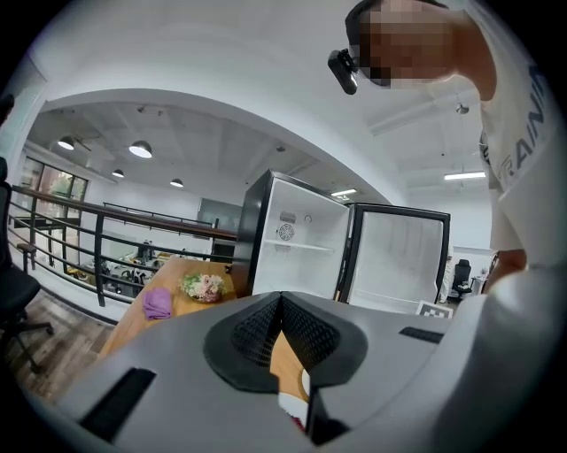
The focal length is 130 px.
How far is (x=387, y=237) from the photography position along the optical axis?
45.2 centimetres

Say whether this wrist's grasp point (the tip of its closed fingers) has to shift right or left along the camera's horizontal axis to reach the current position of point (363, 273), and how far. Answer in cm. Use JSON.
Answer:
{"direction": "right", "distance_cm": 33.1}

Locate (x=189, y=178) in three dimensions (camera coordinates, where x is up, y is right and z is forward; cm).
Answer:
(176.2, -330.8, 410.3)

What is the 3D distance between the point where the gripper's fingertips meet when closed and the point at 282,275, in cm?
58.3

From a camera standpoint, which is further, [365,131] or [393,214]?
[365,131]

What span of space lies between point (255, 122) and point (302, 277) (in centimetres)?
152.6

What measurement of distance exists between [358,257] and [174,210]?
237.85 inches

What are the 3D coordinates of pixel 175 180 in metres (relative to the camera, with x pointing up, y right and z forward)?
(1.695, -3.850, 4.010)

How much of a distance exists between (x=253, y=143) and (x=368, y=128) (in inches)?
99.87

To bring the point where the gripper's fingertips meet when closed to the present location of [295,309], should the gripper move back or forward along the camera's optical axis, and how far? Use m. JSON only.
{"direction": "back", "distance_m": 0.024}

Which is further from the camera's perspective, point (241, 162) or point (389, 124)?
point (241, 162)

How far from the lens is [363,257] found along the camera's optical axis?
19.38 inches

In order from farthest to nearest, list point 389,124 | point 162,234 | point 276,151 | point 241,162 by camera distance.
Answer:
1. point 162,234
2. point 241,162
3. point 276,151
4. point 389,124

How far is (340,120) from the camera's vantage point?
172.0cm

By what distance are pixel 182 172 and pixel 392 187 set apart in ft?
21.127

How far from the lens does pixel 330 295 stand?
0.548m

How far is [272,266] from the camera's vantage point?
2.086 feet

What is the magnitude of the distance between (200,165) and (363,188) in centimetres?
469.9

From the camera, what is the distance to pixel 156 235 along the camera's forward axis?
429.3 cm

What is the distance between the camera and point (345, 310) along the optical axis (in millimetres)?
68

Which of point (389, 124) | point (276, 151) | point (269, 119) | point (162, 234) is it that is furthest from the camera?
point (162, 234)

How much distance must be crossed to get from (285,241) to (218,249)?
4721mm

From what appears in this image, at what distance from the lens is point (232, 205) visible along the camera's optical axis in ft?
18.238

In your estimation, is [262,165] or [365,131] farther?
[262,165]

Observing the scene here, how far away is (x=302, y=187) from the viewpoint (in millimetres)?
441

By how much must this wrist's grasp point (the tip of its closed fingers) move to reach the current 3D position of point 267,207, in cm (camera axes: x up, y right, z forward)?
(11.1, -4.7, 27.9)

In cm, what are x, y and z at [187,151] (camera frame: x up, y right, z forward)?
(219.3, -271.8, 310.6)
